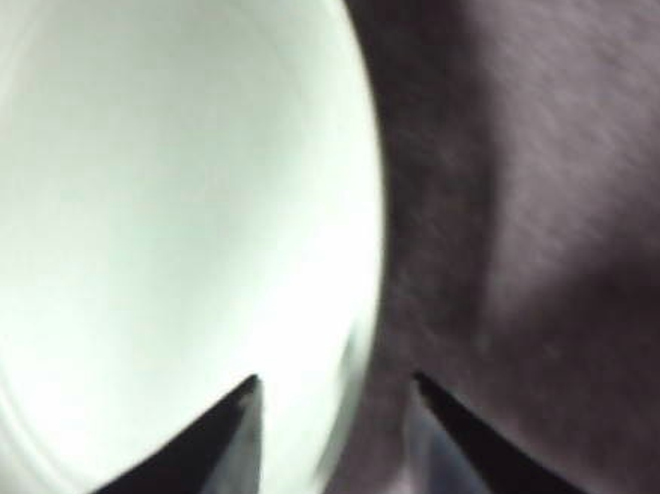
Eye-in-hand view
Measured left/right from the fingertips, the green plate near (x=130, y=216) sits 2.4 inches to the left.
The up/down offset of the green plate from the tool axis, in the end effector's frame, is 0.5 inches up.
Only counting the approach direction, the green plate is forward of the fingertip plane by 3.0 inches.
